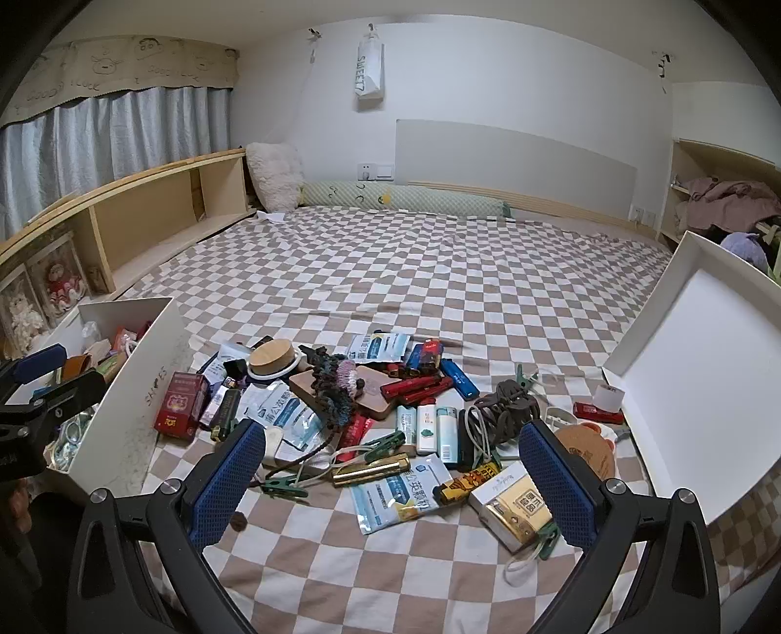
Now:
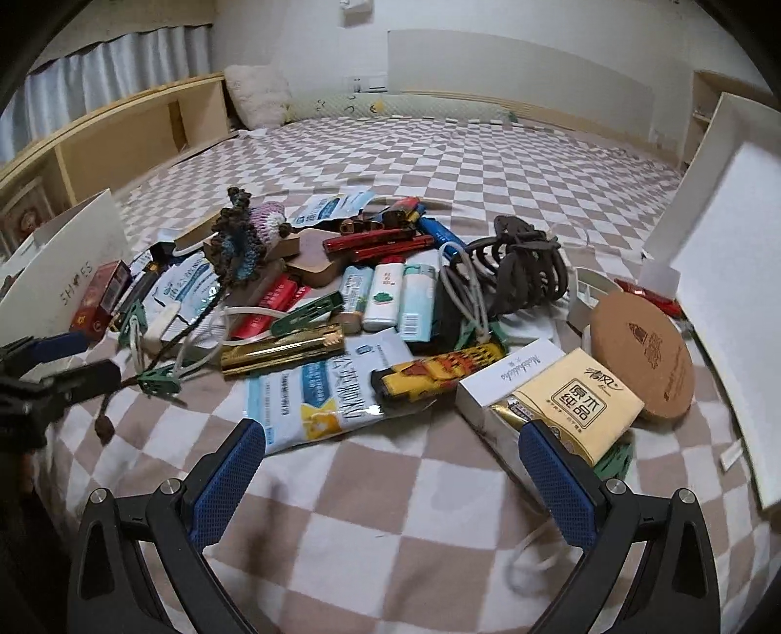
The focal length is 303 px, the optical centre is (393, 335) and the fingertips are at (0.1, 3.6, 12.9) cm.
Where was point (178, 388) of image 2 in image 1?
[306, 495]
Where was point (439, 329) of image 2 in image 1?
[463, 456]
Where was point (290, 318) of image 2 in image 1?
[376, 450]
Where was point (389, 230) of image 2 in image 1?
[424, 378]
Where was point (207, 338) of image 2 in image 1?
[319, 461]
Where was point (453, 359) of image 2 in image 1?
[473, 476]
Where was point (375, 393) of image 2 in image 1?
[436, 497]
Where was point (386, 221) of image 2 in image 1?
[421, 369]
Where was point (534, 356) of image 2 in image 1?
[510, 475]
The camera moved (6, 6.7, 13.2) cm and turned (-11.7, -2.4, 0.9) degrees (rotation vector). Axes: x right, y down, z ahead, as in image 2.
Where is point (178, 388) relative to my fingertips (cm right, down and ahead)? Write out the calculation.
Same point in image 1: (306, 495)
Lens distortion: too large to triangulate
Depth by eye ≈ 14.9 cm
Right of the camera ≈ -13.1 cm
Down from the camera ≈ 3.2 cm
Offset = (right, down, depth) - fingertips = (-13.1, 3.2, 14.9) - (0.1, 3.6, 12.9) = (-13.2, -0.4, 2.0) cm
Between the fingers? no
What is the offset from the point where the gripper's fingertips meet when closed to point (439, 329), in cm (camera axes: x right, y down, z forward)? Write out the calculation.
Same point in image 1: (463, 456)
Lens distortion: too large to triangulate
Depth by eye ≈ 17.4 cm
Right of the camera = (x - centre x) · depth / focal length = (439 - 393) · 17.4 / 303 = 2.6 cm
Down from the camera = (y - centre y) · depth / focal length = (329 - 335) · 17.4 / 303 = -0.3 cm
Offset = (right, down, depth) - fingertips = (2.6, -0.3, 17.4) - (0.1, 3.6, 12.9) = (2.5, -3.9, 4.5) cm
Between the fingers? no
